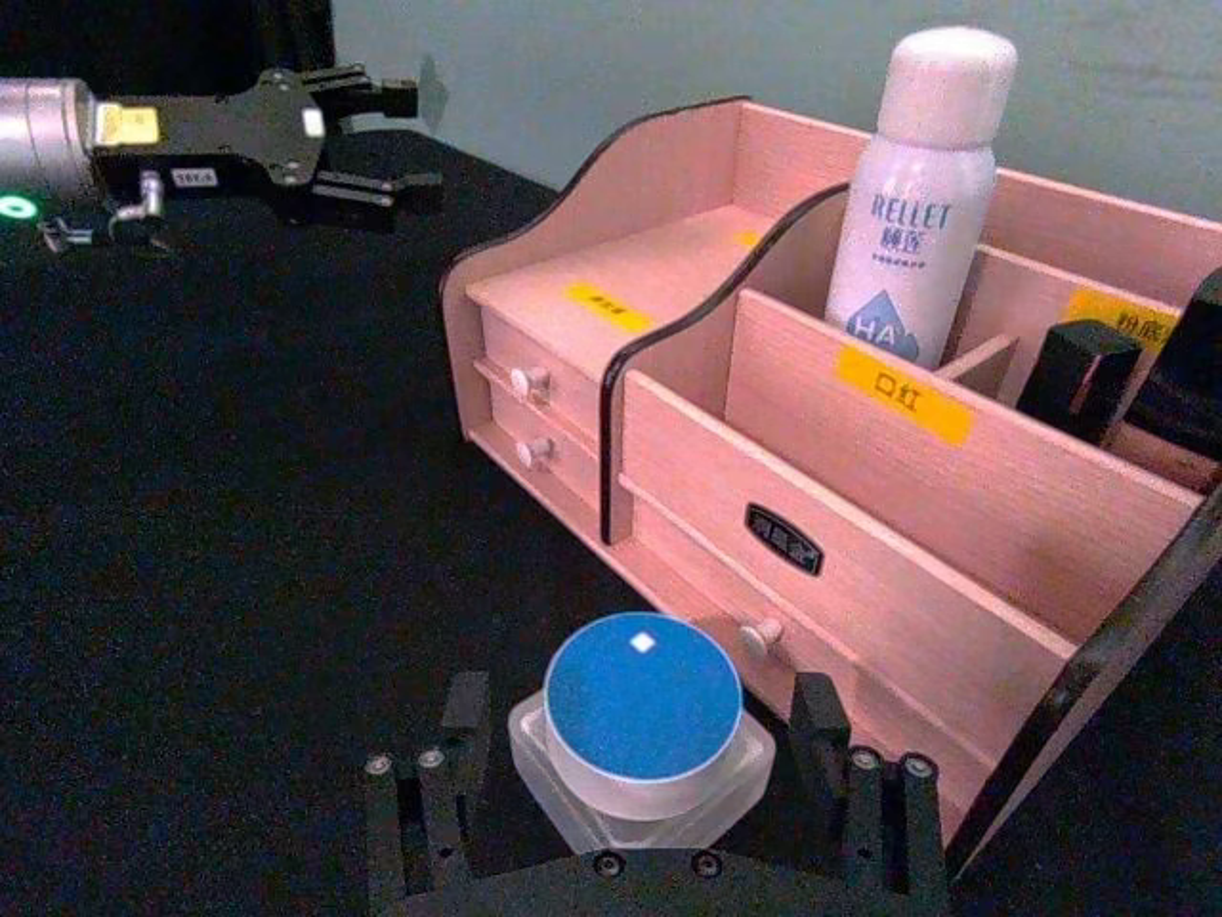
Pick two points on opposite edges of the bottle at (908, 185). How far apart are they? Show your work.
Real span ≈ 4.2 cm
Opposite edges: (856, 169), (987, 209)
Span in the image = √((987 − 856)² + (209 − 169)²) = 137 px
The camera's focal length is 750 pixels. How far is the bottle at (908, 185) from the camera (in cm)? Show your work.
Depth = focal length × real span ÷ span in the image = 750 × 4.2 ÷ 137 = 23.0 cm
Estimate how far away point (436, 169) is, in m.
0.732
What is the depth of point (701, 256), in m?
0.364
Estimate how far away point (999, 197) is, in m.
0.302
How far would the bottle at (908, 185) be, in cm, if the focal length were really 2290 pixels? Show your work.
Depth = focal length × real span ÷ span in the image = 2290 × 4.2 ÷ 137 = 70.2 cm
